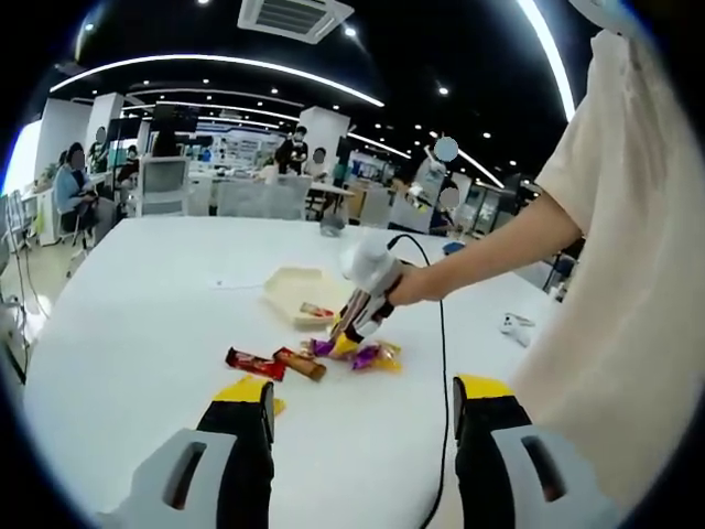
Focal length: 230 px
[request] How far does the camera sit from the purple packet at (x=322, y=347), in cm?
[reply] 39.4 cm
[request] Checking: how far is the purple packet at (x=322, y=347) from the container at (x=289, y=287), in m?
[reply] 0.210 m
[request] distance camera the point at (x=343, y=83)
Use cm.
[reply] 308.4 cm
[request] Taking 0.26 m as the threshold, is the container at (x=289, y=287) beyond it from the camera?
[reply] yes
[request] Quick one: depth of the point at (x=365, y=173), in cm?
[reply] 565.5 cm
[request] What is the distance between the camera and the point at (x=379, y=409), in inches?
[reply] 12.4 in
